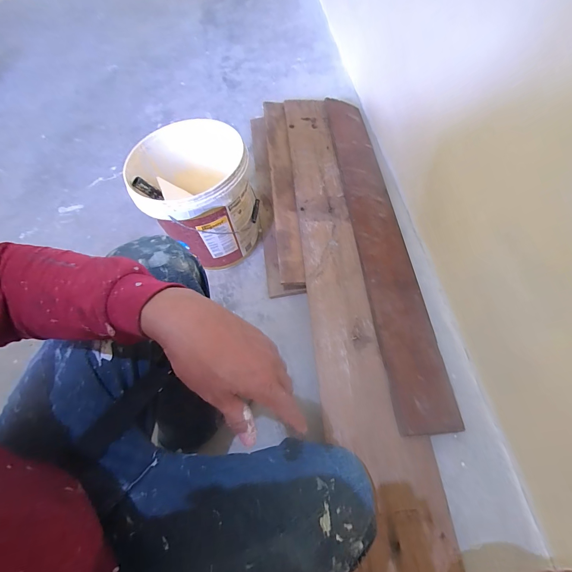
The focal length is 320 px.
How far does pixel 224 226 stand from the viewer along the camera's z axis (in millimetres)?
822

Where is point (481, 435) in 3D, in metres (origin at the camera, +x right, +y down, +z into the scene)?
(0.413, 0.317, 0.680)

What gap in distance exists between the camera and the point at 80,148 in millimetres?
1375

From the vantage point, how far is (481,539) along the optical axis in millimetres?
612

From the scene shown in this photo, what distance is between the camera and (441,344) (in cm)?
80.7

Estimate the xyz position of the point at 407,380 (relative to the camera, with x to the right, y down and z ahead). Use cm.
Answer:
(26.4, 20.7, 70.2)

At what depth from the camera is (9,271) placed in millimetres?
327

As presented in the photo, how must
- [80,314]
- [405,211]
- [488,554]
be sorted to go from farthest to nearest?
[405,211]
[488,554]
[80,314]

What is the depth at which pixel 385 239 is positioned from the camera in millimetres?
913

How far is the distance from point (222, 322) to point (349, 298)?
1.904 feet

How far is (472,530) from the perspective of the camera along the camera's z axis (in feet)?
2.043

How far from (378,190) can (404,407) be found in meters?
0.651

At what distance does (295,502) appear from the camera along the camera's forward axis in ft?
1.427

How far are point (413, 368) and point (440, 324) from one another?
18.0 centimetres

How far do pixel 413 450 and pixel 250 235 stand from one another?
0.661 metres

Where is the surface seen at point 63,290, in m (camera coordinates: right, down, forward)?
(-0.216, 0.004, 0.311)

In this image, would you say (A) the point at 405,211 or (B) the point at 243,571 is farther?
(A) the point at 405,211

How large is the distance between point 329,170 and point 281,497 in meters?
0.931

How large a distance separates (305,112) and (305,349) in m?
0.911

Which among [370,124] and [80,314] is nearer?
[80,314]

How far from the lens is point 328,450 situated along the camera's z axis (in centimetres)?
51.6

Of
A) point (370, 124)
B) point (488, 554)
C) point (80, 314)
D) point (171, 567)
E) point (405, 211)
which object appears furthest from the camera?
point (370, 124)

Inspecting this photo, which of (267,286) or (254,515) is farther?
(267,286)
